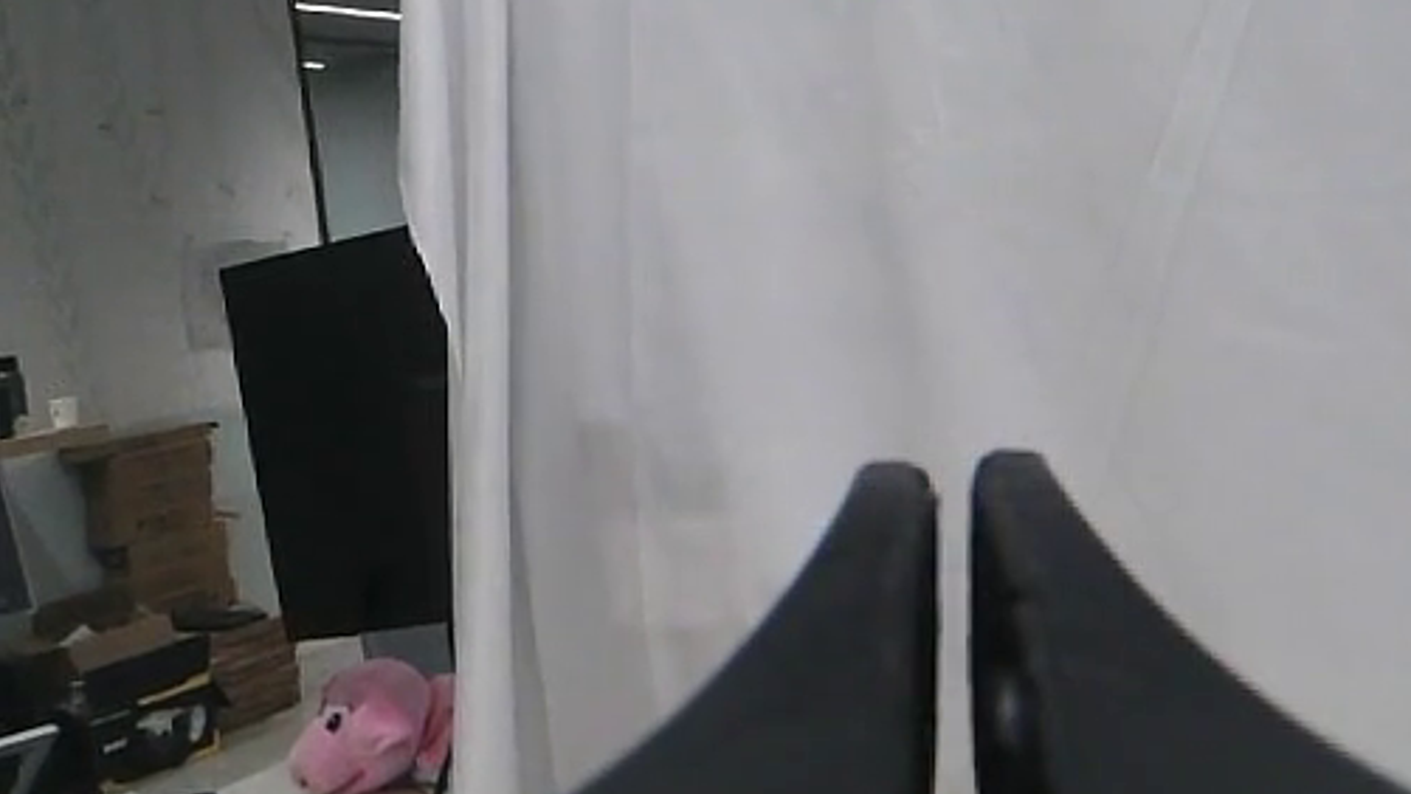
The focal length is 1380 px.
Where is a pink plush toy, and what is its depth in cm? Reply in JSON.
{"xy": [381, 727], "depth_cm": 128.6}
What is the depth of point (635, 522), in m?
0.903
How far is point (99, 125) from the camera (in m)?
4.328
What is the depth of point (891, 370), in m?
0.835
